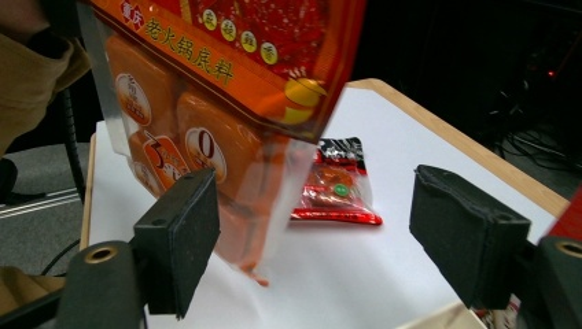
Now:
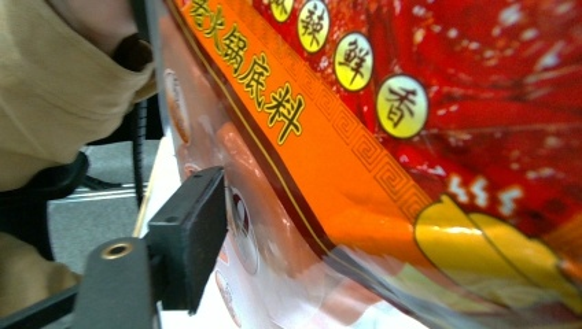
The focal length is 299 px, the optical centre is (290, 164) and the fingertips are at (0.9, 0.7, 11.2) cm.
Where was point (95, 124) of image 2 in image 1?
[22, 114]
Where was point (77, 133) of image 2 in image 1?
[6, 127]
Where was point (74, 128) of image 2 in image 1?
[3, 121]
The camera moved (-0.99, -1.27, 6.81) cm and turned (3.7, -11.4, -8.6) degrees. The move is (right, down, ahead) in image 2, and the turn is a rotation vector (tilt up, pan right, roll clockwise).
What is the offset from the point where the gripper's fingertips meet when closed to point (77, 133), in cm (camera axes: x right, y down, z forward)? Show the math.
Match in image 1: (6, 127)
Lens distortion: small
With the camera's turn undone = (6, 127) rotated by (-3.7, 11.4, 8.6) degrees = (110, 119)
Shift in x = 110 - 77 = 33 px
Pixels from centre = 110 - 290 = -180 px
Depth = (focal length * move right - pixels from centre * move ahead) / shift = (299 * (-0.99) - (-180) * 6.81) / 33 = (-296.01 - (-1225.8)) / 33 = 929.79 / 33 = 28.2 cm
Right of the camera = (x - centre x) * depth / focal length = (77 - 290) * 28.2 / 299 = -20.1 cm
Down from the camera = (y - centre y) * depth / focal length = (133 - 164) * 28.2 / 299 = -2.9 cm
From the fingertips = (right, down, depth) - fingertips = (-20.1, -2.9, 28.2) - (0.9, 0.7, 11.2) = (-21.0, -3.6, 17.0) cm
Between the fingers? no
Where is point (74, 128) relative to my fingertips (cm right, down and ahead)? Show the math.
Match in image 1: (3, 121)
Lens distortion: small
With the camera's turn undone = (3, 121) rotated by (-3.7, 11.4, 8.6) degrees = (108, 113)
Shift in x = 108 - 74 = 34 px
Pixels from centre = 108 - 290 = -182 px
Depth = (focal length * move right - pixels from centre * move ahead) / shift = (299 * (-0.99) - (-182) * 6.81) / 34 = (-296.01 - (-1239.42)) / 34 = 943.41 / 34 = 27.7 cm
Right of the camera = (x - centre x) * depth / focal length = (74 - 290) * 27.7 / 299 = -20.0 cm
Down from the camera = (y - centre y) * depth / focal length = (128 - 164) * 27.7 / 299 = -3.3 cm
From the fingertips = (right, down, depth) - fingertips = (-20.0, -3.3, 27.7) - (0.9, 0.7, 11.2) = (-20.9, -4.0, 16.5) cm
Between the fingers? no
